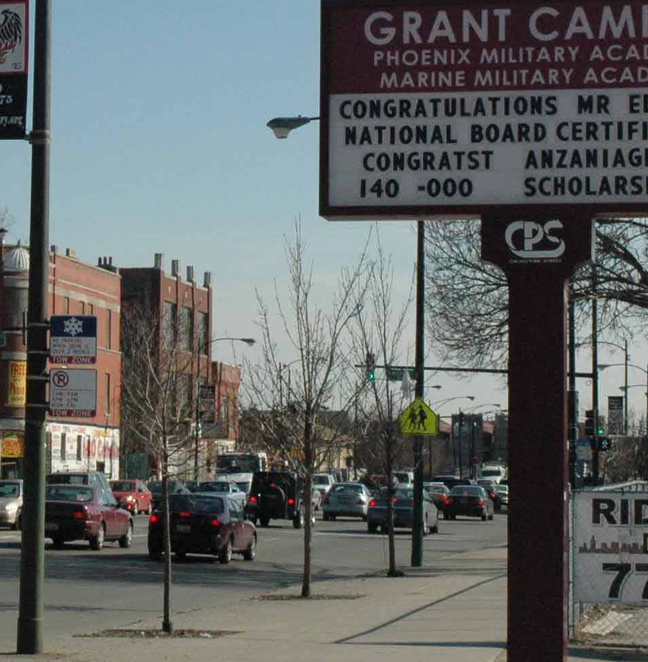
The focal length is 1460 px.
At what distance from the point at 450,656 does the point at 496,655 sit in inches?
19.3

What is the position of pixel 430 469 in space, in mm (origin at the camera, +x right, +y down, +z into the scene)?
(5545, 7227, 75607)

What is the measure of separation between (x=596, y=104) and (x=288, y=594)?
15.5m

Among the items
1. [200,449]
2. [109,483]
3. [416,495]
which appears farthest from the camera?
[109,483]

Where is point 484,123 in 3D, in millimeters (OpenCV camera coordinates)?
(980, -1263, 8902)

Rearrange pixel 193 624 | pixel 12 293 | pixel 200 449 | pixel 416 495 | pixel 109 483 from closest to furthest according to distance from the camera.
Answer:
pixel 193 624
pixel 200 449
pixel 416 495
pixel 109 483
pixel 12 293

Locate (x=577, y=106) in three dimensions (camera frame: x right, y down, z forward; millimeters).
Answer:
(1531, -1356, 8797)

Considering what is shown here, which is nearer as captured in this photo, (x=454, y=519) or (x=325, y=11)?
(x=325, y=11)

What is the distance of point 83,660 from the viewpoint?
13932mm

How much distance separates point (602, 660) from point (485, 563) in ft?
61.7

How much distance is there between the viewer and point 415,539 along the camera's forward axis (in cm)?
3113

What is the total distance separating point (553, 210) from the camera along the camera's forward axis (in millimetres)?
8693

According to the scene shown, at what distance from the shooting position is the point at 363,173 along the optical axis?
906 centimetres

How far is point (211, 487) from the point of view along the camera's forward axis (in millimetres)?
48995

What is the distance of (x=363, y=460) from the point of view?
109ft

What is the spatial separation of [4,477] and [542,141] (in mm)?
64504

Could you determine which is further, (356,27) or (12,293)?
(12,293)

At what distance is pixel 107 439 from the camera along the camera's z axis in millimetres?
78871

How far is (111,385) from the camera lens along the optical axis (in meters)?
77.2

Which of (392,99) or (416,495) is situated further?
(416,495)

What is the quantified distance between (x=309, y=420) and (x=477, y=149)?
46.7ft

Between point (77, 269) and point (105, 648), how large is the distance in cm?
6086

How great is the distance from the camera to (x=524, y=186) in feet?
28.8
